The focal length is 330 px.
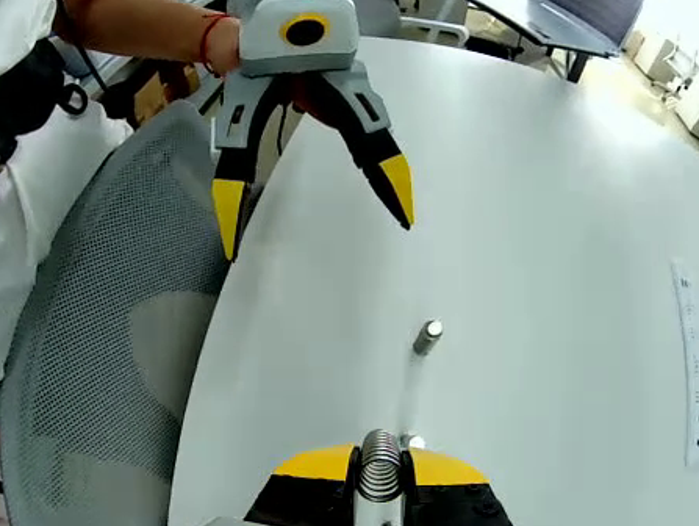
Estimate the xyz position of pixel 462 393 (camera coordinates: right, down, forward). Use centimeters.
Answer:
(9.6, 11.2, 25.9)

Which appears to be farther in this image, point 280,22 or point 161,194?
point 161,194

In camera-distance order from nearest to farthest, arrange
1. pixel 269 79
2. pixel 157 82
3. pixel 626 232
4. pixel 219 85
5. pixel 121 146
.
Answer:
1. pixel 269 79
2. pixel 121 146
3. pixel 626 232
4. pixel 157 82
5. pixel 219 85

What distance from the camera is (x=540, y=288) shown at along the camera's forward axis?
30.2 centimetres

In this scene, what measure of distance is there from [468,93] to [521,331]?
395mm

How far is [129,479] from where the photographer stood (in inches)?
8.14

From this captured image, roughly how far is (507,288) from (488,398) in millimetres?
111

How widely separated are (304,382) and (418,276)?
0.145 metres

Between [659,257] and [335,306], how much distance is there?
448 millimetres

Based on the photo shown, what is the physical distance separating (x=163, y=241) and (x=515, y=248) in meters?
0.364

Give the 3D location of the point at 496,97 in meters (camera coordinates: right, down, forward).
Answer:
(0.238, -0.282, 0.467)

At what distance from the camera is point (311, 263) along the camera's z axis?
32.5 centimetres

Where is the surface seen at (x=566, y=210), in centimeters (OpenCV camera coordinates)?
(27.1, -7.2, 35.1)

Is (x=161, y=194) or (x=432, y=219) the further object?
(x=432, y=219)

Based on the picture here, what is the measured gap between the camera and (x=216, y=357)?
0.283 meters

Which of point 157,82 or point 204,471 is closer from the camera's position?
point 204,471

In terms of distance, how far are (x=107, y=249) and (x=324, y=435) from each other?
0.835ft

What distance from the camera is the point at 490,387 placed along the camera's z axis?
0.259 metres

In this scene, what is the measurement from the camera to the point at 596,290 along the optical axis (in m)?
0.297

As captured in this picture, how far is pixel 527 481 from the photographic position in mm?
213

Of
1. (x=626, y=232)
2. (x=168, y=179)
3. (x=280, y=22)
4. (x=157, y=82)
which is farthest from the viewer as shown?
(x=157, y=82)

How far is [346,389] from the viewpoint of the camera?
10.47 inches

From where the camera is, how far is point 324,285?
314 millimetres
